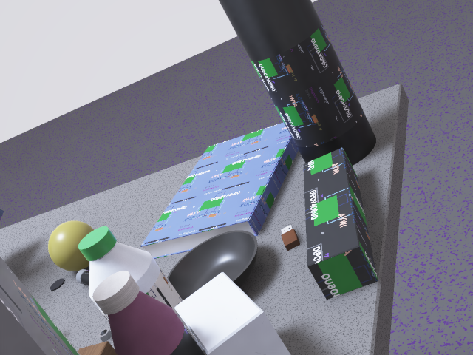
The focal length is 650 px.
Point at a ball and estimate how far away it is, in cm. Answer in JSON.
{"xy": [68, 245], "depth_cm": 83.3}
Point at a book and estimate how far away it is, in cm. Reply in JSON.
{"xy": [225, 191], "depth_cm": 79.9}
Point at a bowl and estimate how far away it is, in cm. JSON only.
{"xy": [215, 261], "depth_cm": 69.7}
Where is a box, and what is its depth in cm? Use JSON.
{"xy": [336, 226], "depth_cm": 57.4}
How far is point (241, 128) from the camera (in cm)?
340.6
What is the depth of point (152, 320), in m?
0.450
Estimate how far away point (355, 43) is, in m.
3.642
